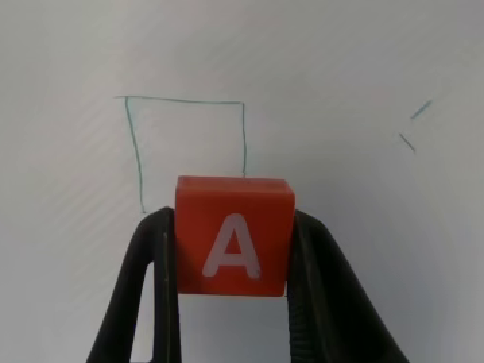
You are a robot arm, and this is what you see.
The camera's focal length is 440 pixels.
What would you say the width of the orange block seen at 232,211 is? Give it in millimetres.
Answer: 29 millimetres
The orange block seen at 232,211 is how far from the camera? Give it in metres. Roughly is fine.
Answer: 0.11 metres
